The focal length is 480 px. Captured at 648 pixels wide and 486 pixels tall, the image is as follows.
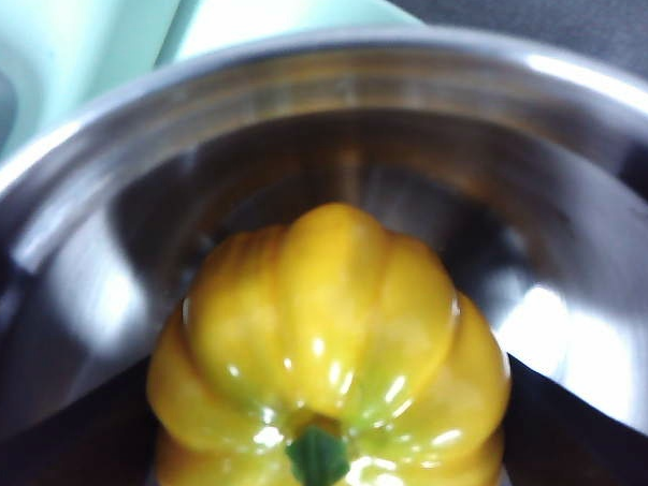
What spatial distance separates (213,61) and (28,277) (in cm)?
7.2

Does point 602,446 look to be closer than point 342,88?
Yes

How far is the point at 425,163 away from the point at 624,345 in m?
0.08

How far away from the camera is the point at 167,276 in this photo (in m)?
0.15

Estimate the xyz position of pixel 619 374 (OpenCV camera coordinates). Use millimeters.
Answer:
(84, 38, 138)

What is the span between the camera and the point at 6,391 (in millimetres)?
114

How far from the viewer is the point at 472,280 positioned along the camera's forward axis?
0.15m

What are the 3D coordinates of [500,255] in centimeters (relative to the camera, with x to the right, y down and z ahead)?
(5.4, 0.4, 14.9)

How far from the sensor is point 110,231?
0.13 m

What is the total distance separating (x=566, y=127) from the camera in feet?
0.39

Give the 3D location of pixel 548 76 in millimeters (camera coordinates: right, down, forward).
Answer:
(37, -28, 81)

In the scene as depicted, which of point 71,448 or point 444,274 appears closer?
point 71,448

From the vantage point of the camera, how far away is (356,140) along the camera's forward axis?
13.5 cm

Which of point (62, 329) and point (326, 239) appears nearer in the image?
point (326, 239)

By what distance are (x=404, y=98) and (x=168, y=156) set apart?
6.2 centimetres

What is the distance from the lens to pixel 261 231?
0.347ft

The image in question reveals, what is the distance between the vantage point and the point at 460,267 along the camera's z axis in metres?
0.15

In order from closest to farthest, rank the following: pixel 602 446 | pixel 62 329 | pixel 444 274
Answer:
pixel 602 446, pixel 444 274, pixel 62 329

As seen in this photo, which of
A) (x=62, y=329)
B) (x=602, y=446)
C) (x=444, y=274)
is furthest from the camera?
(x=62, y=329)

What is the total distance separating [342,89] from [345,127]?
12 mm

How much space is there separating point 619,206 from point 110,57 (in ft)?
0.45

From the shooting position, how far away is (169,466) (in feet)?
0.30
